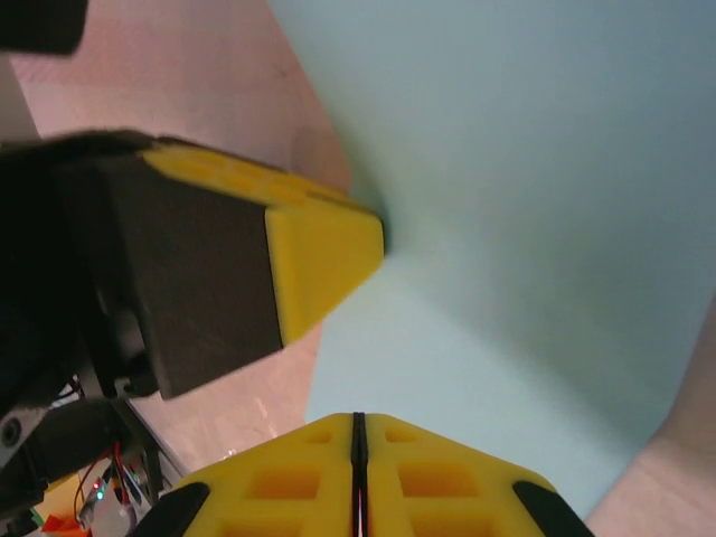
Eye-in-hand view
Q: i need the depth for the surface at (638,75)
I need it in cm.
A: 7.7 cm.
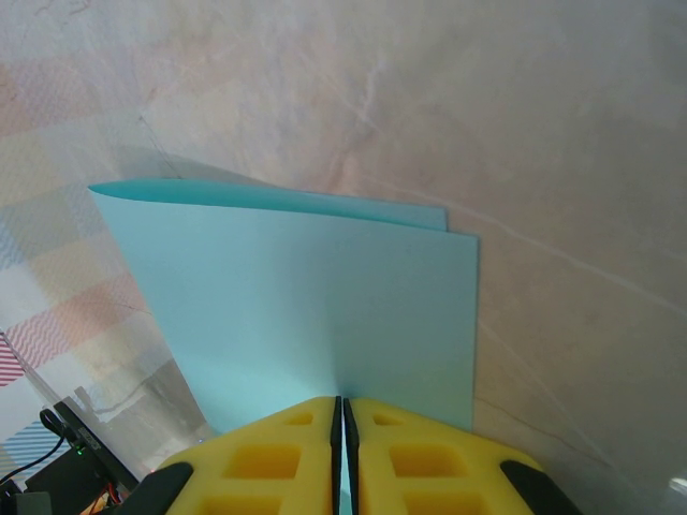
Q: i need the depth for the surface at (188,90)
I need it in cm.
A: 7.8 cm.
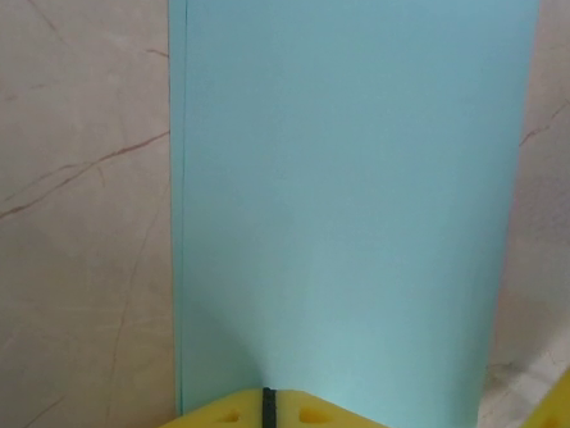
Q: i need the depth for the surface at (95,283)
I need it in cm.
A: 6.8 cm.
